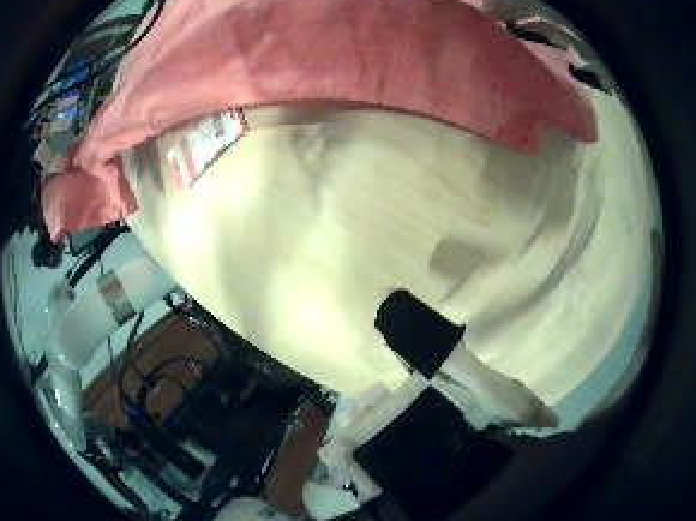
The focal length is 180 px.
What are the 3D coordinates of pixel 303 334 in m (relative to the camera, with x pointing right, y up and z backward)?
(-0.041, -0.071, -0.161)

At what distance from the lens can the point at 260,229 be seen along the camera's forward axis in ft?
0.389

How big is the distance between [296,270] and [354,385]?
0.154 meters

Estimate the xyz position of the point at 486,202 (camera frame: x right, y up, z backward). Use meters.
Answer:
(0.072, 0.028, -0.077)

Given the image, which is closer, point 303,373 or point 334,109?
point 334,109

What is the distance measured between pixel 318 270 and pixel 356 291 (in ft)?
0.098

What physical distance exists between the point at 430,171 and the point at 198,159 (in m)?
0.168

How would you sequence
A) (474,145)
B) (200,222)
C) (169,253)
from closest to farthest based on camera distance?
1. (474,145)
2. (200,222)
3. (169,253)

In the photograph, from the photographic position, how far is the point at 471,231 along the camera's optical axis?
8.6 cm

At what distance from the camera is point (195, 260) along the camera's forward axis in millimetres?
162

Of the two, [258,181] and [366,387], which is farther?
[366,387]

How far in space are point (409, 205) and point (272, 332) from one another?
0.175m

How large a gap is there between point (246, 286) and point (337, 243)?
105 mm

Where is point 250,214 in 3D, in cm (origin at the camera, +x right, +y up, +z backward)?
(-6.9, 3.2, -11.5)

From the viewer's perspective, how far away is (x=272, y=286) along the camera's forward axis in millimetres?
142

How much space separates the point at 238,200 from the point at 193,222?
0.076 metres

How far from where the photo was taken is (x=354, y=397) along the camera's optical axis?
7.89 inches

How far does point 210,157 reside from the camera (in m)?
0.100

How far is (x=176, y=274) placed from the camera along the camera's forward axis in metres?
0.196

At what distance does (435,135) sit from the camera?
70 millimetres

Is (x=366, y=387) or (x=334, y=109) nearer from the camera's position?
(x=334, y=109)

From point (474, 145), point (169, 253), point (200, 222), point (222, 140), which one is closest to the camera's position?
point (474, 145)

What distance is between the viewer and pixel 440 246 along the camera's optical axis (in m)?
0.094
